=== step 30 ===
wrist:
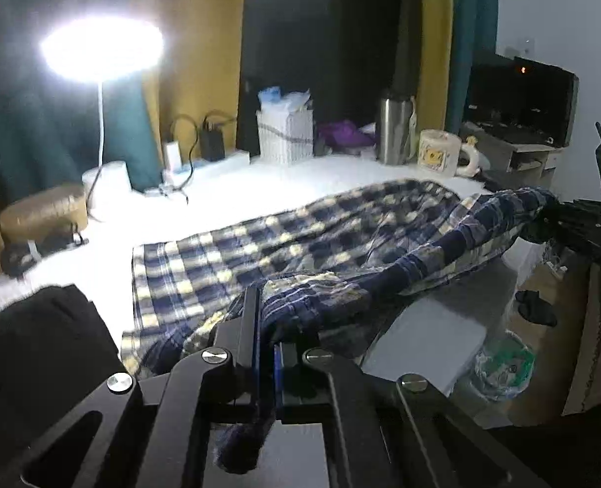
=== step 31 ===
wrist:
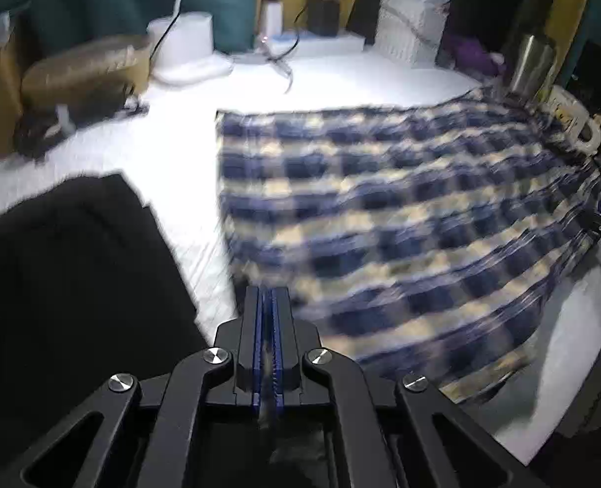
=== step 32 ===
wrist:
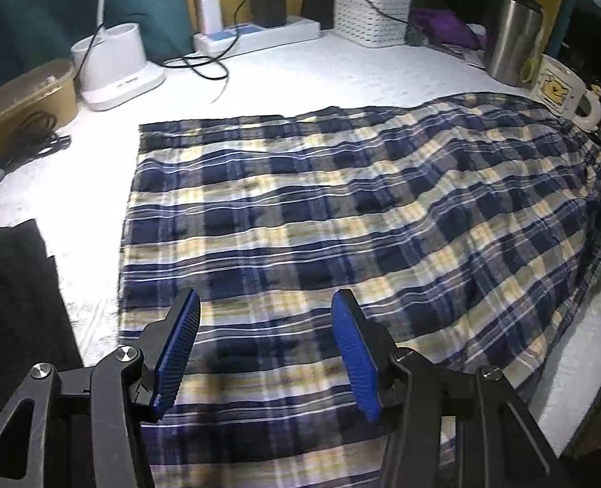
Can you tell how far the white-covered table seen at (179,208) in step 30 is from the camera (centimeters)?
around 48.3 cm
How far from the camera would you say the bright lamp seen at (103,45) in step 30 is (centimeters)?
around 26.2 cm
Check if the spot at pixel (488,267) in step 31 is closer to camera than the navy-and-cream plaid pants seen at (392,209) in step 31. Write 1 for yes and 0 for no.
1
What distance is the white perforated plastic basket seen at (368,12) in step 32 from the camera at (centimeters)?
around 33.9 cm
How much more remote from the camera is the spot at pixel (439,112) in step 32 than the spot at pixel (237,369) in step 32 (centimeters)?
around 11.1 cm
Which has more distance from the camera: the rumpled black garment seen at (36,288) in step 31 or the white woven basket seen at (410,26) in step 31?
the white woven basket
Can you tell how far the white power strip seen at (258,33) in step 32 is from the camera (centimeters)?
around 34.0 cm
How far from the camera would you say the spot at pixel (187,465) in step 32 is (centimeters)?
around 9.6 cm
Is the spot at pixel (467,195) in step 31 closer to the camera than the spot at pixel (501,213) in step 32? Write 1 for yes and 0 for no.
0
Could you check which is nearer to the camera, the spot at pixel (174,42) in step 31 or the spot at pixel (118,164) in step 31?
the spot at pixel (118,164) in step 31
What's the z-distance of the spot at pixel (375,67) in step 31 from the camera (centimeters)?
around 41.6 cm
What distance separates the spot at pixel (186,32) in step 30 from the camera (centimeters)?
around 43.5 cm
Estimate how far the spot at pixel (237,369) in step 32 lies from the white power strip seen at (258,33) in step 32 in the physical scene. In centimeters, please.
around 40.6 cm
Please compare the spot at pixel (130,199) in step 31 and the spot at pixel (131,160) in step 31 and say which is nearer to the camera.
the spot at pixel (130,199) in step 31
